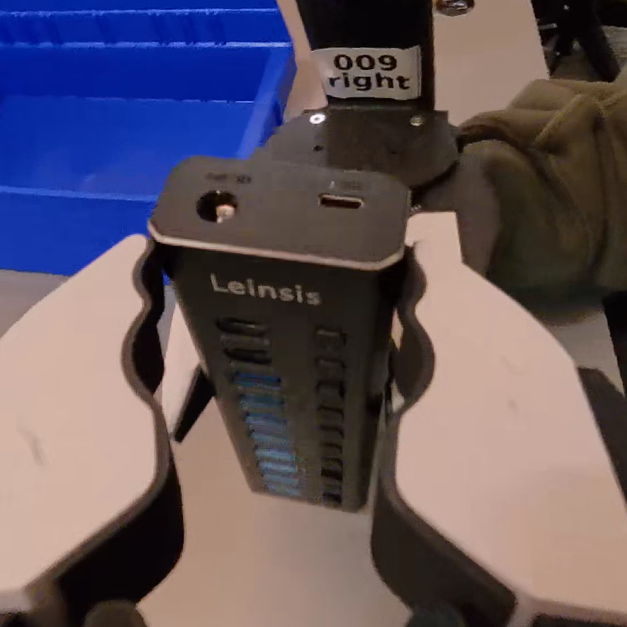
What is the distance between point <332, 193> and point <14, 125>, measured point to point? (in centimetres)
Somewhere around 49.2 centimetres.
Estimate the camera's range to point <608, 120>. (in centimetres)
About 31.6 centimetres from the camera.
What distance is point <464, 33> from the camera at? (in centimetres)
Estimated at 51.8 centimetres.
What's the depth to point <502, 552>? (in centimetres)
Close to 6.7 centimetres.
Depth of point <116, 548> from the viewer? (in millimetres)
Maybe 67 millimetres.
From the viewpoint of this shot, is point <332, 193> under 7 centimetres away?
No.
